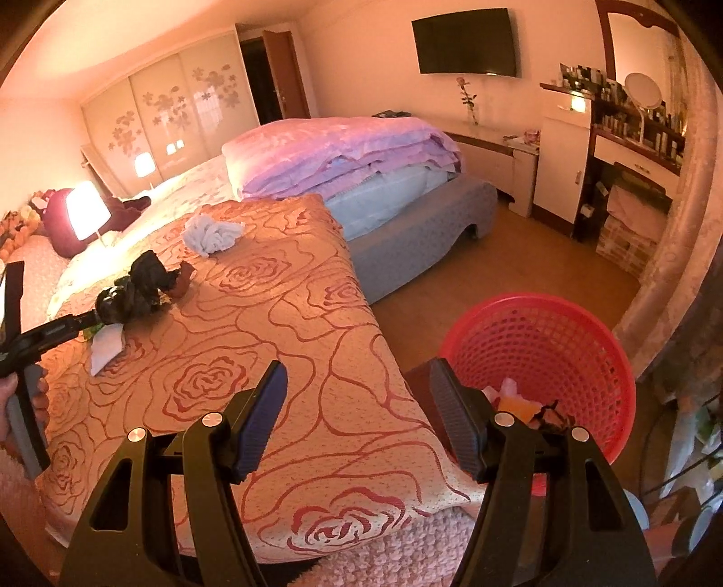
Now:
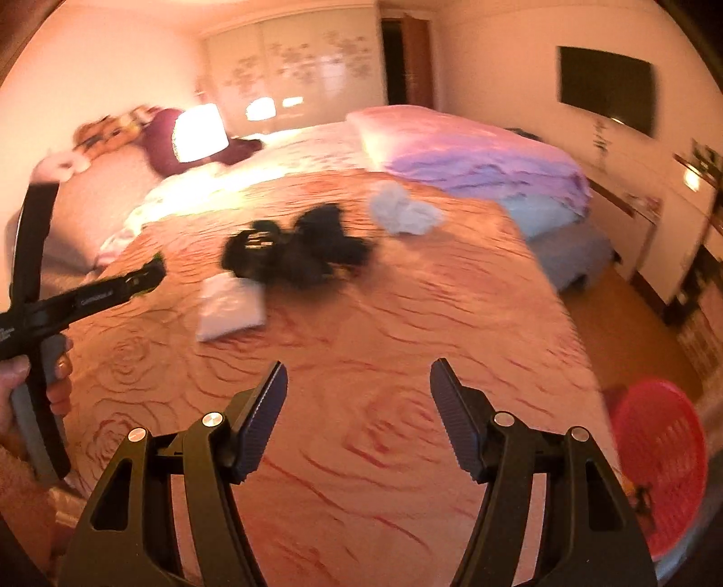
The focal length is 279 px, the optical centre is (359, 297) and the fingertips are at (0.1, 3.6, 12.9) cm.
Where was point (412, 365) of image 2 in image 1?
[202, 348]
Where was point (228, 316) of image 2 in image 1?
[105, 353]
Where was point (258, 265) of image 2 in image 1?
[114, 312]
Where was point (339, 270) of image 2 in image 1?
[165, 297]
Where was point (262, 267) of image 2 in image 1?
[116, 312]
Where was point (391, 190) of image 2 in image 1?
[195, 223]
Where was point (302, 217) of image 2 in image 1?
[132, 268]
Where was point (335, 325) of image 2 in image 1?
[161, 336]
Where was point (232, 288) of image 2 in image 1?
[105, 334]
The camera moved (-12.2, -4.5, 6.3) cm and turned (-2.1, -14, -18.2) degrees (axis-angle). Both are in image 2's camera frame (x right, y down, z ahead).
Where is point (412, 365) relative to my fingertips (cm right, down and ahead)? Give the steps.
In image 1: (202, 348)
Lens distortion: too large to triangulate
Estimated depth ≈ 17.6 cm
Right of the camera ≈ 3.5 cm
Down from the camera ≈ 4.4 cm
From the fingertips = (right, down, depth) - fingertips = (3.5, 4.4, 17.6) - (0.1, 3.6, 12.9) = (3.4, 0.8, 4.7) cm
Would the fingertips close on that exact spot? no
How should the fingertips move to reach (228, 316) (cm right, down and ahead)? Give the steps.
In image 1: (105, 353)
Lens distortion: too large to triangulate
Estimated depth ≈ 20.3 cm
Right of the camera ≈ -10.3 cm
Down from the camera ≈ 1.5 cm
From the fingertips = (right, down, depth) - fingertips = (-10.3, 1.5, 20.3) - (0.1, 3.6, 12.9) = (-10.4, -2.1, 7.4) cm
Would the fingertips close on that exact spot? no
